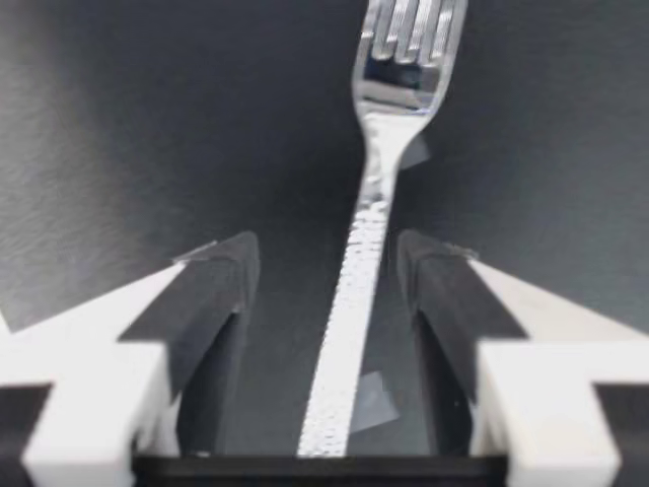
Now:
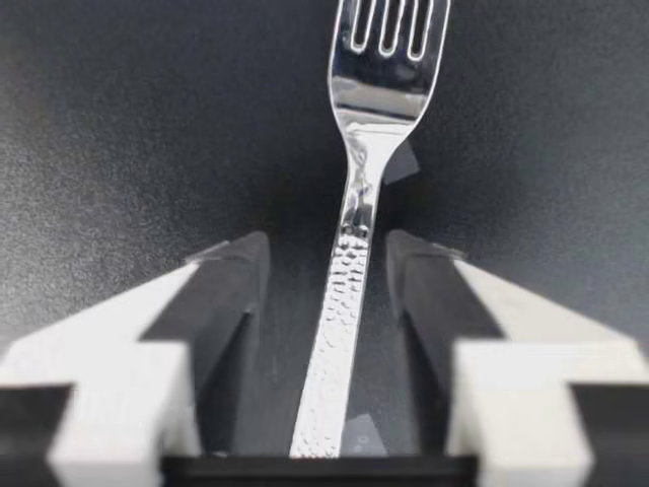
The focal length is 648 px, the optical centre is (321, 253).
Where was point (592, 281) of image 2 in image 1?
[590, 269]
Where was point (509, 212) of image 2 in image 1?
[512, 200]
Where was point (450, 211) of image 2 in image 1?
[457, 198]
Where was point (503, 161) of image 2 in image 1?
[507, 152]
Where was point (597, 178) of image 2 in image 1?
[596, 170]
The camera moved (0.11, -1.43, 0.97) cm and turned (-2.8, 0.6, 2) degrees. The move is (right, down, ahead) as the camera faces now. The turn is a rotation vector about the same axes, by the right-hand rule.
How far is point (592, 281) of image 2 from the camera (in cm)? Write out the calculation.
Same point in image 1: (590, 269)
Lens distortion: small
Corrected for the turn = (590, 269) rotated by (2.8, -0.6, -2) degrees = (582, 228)
Disparity in y = 228 - 281 = -53 px
Pixels from centre = 228 - 253 = -25 px
Depth = (focal length × move down - pixels from centre × move ahead) / disparity = (648 × (-1.43) - (-25) × 0.97) / (-53) = (-926.64 - (-24.25)) / (-53) = -902.39 / (-53) = 17.0 cm
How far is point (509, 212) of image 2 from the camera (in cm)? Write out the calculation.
Same point in image 1: (512, 200)
Lens distortion: small
Corrected for the turn = (512, 200) rotated by (2.8, -0.6, -2) degrees = (503, 162)
Disparity in y = 162 - 212 = -50 px
Pixels from centre = 162 - 253 = -91 px
Depth = (focal length × move down - pixels from centre × move ahead) / disparity = (648 × (-1.43) - (-91) × 0.97) / (-50) = (-926.64 - (-88.27)) / (-50) = -838.37 / (-50) = 16.8 cm
